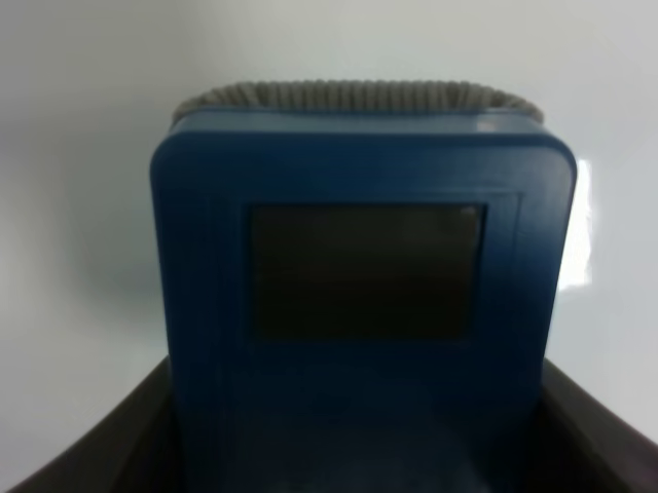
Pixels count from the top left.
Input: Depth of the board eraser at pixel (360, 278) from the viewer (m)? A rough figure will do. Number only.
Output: 0.08
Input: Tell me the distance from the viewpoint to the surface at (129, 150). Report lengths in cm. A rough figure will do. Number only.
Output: 19
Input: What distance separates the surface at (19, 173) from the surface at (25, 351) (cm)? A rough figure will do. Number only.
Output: 6
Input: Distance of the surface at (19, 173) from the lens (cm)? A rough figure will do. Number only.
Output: 19
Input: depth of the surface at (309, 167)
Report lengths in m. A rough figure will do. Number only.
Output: 0.08
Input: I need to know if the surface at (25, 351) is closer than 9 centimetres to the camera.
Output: no
